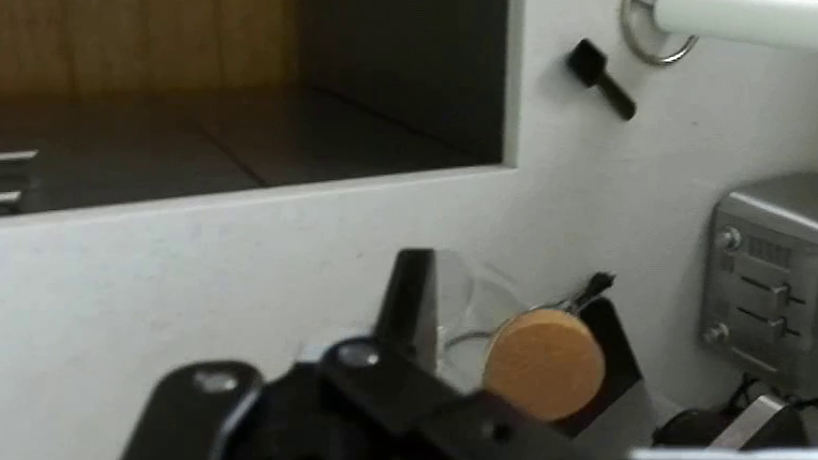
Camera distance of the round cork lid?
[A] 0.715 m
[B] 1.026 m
A
